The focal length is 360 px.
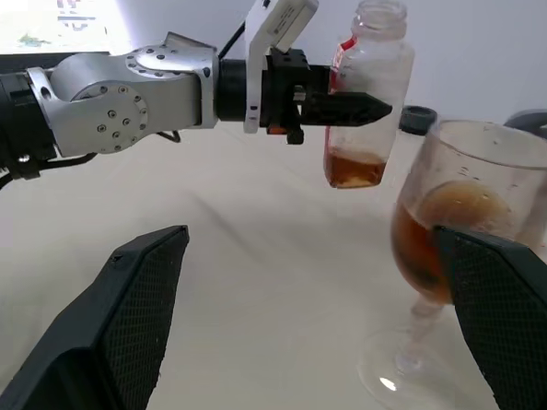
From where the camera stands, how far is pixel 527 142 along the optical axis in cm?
17.3

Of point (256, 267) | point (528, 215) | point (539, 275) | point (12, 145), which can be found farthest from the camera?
point (256, 267)

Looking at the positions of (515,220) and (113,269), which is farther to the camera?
(515,220)

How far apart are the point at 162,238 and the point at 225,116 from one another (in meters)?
0.21

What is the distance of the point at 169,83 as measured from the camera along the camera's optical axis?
0.25 metres

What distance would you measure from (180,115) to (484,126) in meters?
0.20

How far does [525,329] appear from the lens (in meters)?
0.07

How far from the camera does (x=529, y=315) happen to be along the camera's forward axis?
0.216 ft

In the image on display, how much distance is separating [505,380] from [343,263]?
263 millimetres

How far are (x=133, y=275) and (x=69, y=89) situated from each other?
0.679 ft

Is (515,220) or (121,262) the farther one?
(515,220)

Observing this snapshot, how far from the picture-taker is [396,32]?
25.8 cm

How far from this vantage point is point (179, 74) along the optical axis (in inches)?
10.09

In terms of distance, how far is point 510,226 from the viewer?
161mm

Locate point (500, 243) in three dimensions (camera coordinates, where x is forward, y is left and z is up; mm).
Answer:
(80, -50, -9)

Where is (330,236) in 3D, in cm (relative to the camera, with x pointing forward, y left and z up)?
(36.8, -5.7, -3.2)

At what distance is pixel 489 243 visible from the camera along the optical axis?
3.15 inches

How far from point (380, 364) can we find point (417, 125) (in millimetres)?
479

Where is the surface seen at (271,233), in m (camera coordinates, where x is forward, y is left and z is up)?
(0.368, 0.002, -0.029)

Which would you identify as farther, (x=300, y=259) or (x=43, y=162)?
(x=300, y=259)

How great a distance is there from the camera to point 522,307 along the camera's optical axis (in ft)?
0.22

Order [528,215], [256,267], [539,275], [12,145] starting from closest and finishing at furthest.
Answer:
1. [539,275]
2. [528,215]
3. [12,145]
4. [256,267]

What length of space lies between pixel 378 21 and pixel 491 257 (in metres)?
0.23
